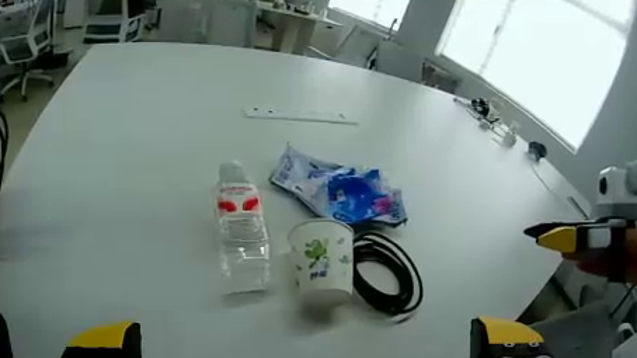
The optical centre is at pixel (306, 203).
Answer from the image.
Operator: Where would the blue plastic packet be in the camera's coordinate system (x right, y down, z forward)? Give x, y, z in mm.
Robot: (62, -2, 430)
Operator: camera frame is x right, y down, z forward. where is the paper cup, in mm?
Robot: (15, 48, 296)
